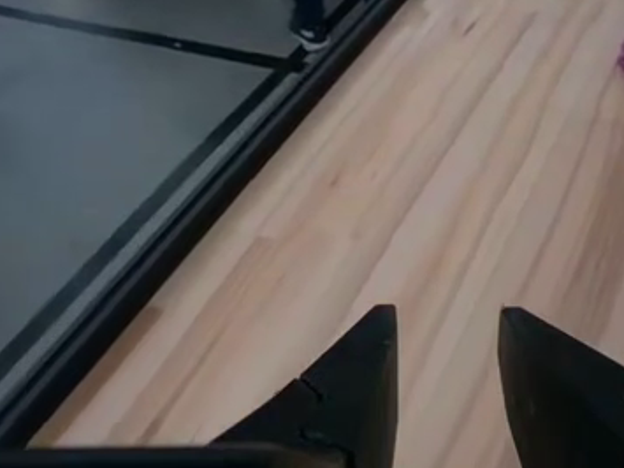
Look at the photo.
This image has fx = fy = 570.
From the camera, how far is the point at 384,141? Answer in millimeters. Leave out the unit.

441

From the camera, how far is the point at 27,118? Answer in millimeters. Leave out the unit.

2273

From the camera, how far is the point at 185,307? Answer in millimeters. Leave out the unit.

385

From the camera, how far is the point at 213,234? Answer in millimeters. Leave out the unit.

421

From the camera, how far is the point at 559,308? Answer in millimeters. Leave out the unit.

310

From the camera, how far is the point at 248,180? Answer in millimeters. Leave out the unit.

448

